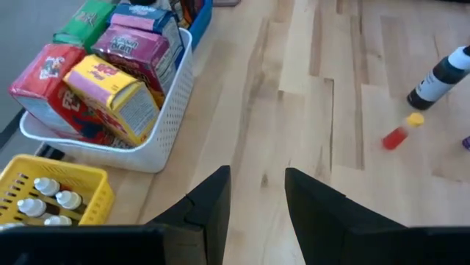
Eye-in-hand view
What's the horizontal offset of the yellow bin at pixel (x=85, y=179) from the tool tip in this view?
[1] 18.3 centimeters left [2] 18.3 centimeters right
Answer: [1]
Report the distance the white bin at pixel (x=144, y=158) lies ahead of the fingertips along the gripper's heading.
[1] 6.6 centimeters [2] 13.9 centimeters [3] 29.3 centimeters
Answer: [2]
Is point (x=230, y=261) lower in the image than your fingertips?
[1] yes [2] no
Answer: [1]
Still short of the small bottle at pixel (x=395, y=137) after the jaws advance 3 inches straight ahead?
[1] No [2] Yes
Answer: [2]
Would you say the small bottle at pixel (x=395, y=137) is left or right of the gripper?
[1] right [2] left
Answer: [1]
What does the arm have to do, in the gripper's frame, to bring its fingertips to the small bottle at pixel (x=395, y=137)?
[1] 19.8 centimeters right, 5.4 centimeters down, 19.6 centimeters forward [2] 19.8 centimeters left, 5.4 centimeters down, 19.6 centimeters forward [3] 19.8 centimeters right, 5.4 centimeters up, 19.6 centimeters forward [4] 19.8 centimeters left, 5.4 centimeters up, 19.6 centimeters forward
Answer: [1]
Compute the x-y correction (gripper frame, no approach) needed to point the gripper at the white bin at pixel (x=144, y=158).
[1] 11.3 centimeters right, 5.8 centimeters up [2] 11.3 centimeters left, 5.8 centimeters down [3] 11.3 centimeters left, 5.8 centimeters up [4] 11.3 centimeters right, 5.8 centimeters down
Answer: [2]
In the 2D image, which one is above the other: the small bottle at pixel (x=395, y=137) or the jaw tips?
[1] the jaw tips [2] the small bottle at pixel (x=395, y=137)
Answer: [2]
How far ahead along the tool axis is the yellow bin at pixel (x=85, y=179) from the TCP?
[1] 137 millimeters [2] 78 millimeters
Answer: [1]
